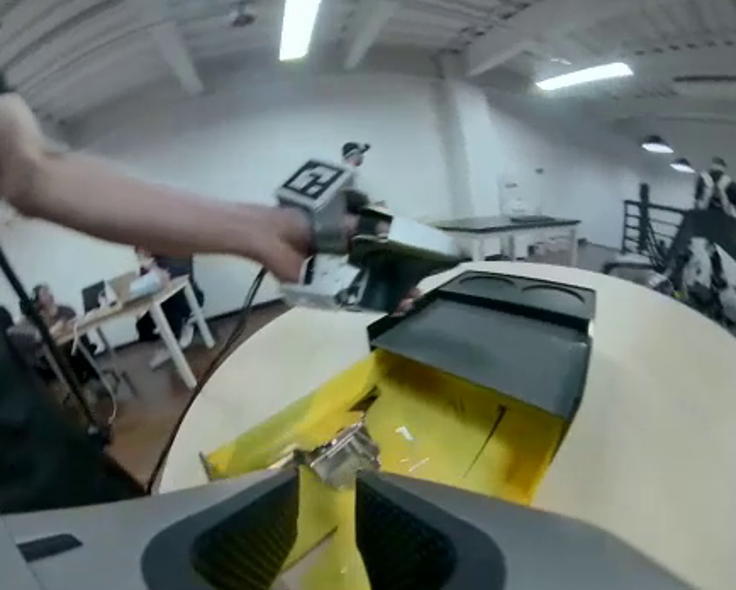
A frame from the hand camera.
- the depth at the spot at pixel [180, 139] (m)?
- around 2.15m
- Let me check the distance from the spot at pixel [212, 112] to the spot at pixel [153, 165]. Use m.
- around 0.85m
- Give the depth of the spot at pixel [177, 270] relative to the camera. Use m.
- around 2.21m
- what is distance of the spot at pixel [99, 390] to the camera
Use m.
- around 1.58m
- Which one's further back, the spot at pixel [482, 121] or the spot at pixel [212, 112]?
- the spot at pixel [482, 121]
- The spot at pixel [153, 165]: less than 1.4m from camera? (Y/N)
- N
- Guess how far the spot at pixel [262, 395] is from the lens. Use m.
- around 0.31m
